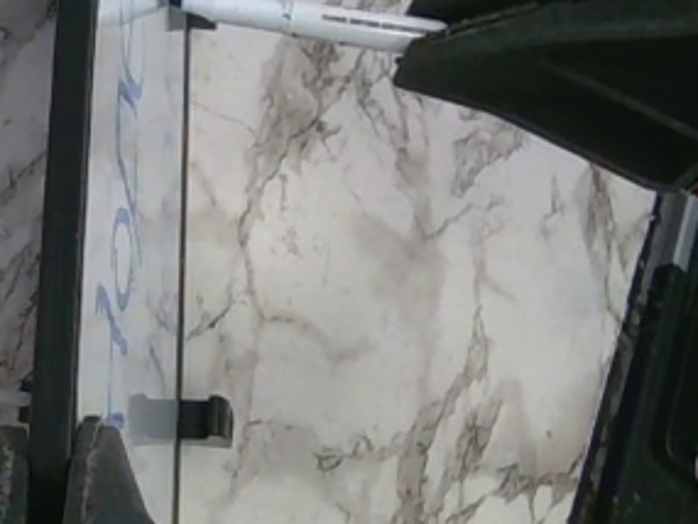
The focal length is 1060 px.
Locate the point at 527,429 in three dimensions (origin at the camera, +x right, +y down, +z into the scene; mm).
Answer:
(73, 72, 480)

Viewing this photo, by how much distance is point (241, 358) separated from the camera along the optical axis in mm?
387

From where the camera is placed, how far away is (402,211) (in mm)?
467

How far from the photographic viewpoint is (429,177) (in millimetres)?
484

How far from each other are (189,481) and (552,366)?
0.205 m

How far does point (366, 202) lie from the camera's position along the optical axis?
454 millimetres

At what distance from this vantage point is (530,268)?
513 millimetres

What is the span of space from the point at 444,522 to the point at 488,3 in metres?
0.220

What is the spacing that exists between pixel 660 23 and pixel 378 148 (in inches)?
8.50

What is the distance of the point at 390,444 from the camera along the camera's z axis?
0.425 m

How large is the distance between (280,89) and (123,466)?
33.2 cm

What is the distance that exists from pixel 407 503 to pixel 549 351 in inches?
4.67

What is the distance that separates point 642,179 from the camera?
0.311 meters

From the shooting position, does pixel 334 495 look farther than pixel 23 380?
Yes

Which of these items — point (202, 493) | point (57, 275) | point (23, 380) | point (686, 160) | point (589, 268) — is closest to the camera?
point (57, 275)

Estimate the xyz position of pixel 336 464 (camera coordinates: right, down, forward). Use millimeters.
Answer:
(-6, 76, 404)

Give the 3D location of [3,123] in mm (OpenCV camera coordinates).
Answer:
(-116, -47, 347)

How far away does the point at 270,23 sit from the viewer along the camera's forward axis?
0.959ft

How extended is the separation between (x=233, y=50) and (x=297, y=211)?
2.75 inches

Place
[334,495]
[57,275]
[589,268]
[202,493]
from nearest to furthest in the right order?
[57,275], [202,493], [334,495], [589,268]

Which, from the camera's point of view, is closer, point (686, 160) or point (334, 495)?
point (686, 160)

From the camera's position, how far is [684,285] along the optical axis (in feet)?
1.881
